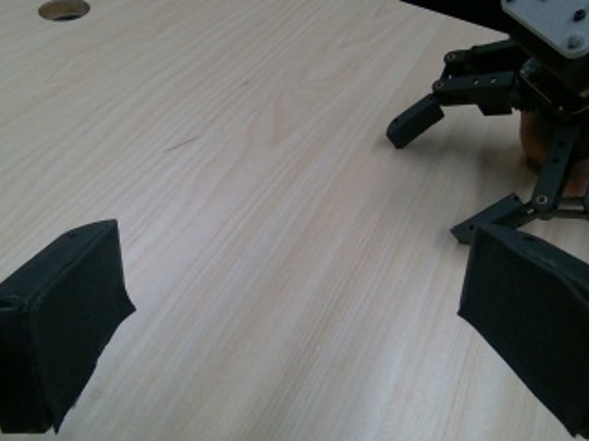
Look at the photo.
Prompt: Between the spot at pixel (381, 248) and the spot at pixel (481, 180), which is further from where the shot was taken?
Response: spot at pixel (481, 180)

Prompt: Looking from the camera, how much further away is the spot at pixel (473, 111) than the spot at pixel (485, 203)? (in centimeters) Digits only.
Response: 7

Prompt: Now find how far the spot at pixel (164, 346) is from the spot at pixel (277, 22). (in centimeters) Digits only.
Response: 35

